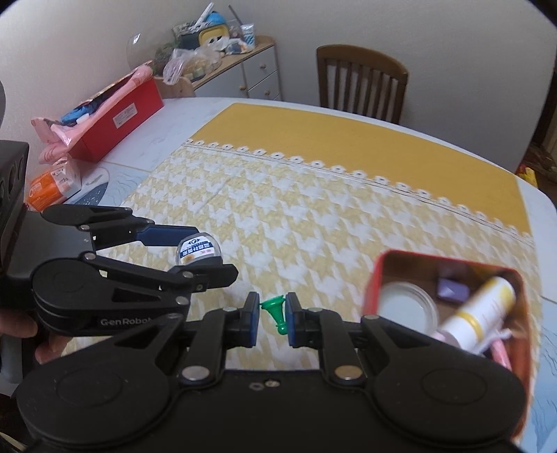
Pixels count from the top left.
At what distance from the camera does point x=477, y=143 appear? (in centimetres)
approx. 86.8 cm
what depth is the long red box @ x=118, y=118 at
(in centimetres)
approx. 54.2 cm
For this image, determine the depth of point x=262, y=317. (in centimetres)
approx. 26.8 cm
How far is point x=146, y=292 from where the picture was taken? (in centimetres)
approx. 12.2 cm
How much farther from the camera is point x=353, y=239 than the red open box @ x=374, y=275? (in centimetres)
approx. 9.2 cm
